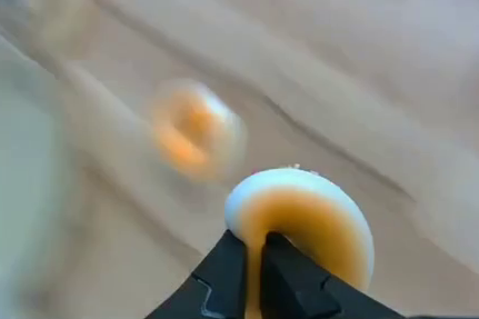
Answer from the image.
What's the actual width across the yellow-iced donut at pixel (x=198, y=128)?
about 4.7 centimetres
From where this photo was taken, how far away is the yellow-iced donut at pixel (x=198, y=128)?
about 21.0 centimetres
